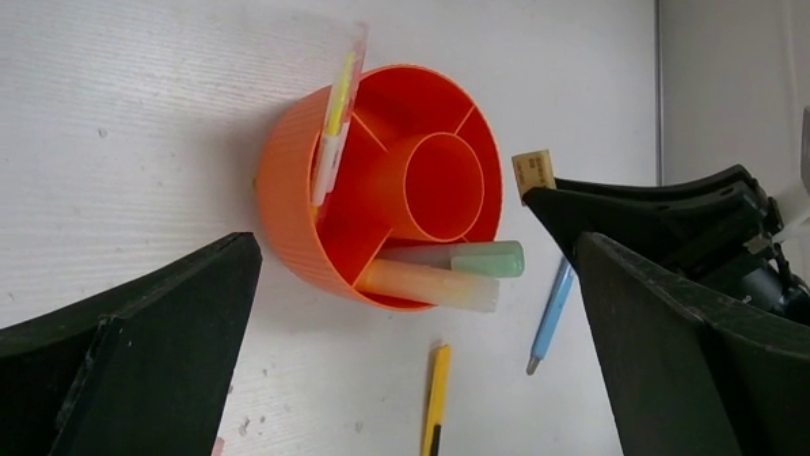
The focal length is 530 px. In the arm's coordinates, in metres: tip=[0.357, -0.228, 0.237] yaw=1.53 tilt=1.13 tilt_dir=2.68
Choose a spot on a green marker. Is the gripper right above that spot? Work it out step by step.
Green marker: at (471, 258)
Going straight down, the gripper lands at: (182, 237)
Offset right in the picture ≈ 0.140 m
Offset up in the picture ≈ -0.014 m
Picture right, in the arm's axes = (cos(yaw), sin(yaw)) = (cos(1.53), sin(1.53)) = (0.041, 0.999)
Picture up, in the arm's axes = (-sin(yaw), cos(yaw)) = (-0.999, 0.041)
Move = offset right * picture right + offset up * picture up = 0.140 * (0.041, 0.999) + (-0.014) * (-0.999, 0.041) = (0.020, 0.139) m
New position = tip + move = (0.357, -0.228) + (0.020, 0.139) = (0.377, -0.089) m
Length of the move = sqrt(0.020^2 + 0.139^2) = 0.140 m
Lined up (within 0.02 m)? 0.140 >= 0.02, so no
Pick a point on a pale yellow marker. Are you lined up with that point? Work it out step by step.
Pale yellow marker: at (425, 285)
Going straight down, the gripper lands at: (182, 237)
Offset right in the picture ≈ 0.113 m
Offset up in the picture ≈ -0.029 m
Picture right, in the arm's axes = (cos(yaw), sin(yaw)) = (cos(1.53), sin(1.53)) = (0.041, 0.999)
Picture up, in the arm's axes = (-sin(yaw), cos(yaw)) = (-0.999, 0.041)
Move = offset right * picture right + offset up * picture up = 0.113 * (0.041, 0.999) + (-0.029) * (-0.999, 0.041) = (0.034, 0.112) m
New position = tip + move = (0.357, -0.228) + (0.034, 0.112) = (0.391, -0.116) m
Length of the move = sqrt(0.034^2 + 0.112^2) = 0.117 m
Lined up (within 0.02 m)? 0.117 >= 0.02, so no
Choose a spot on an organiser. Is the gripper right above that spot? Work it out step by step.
Organiser: at (289, 194)
Going straight down, the gripper lands at: (182, 237)
Offset right in the picture ≈ 0.034 m
Offset up in the picture ≈ 0.023 m
Picture right, in the arm's axes = (cos(yaw), sin(yaw)) = (cos(1.53), sin(1.53)) = (0.041, 0.999)
Picture up, in the arm's axes = (-sin(yaw), cos(yaw)) = (-0.999, 0.041)
Move = offset right * picture right + offset up * picture up = 0.034 * (0.041, 0.999) + 0.023 * (-0.999, 0.041) = (-0.022, 0.035) m
New position = tip + move = (0.357, -0.228) + (-0.022, 0.035) = (0.335, -0.193) m
Length of the move = sqrt((-0.022)^2 + 0.035^2) = 0.041 m
Lined up (within 0.02 m)? 0.041 >= 0.02, so no
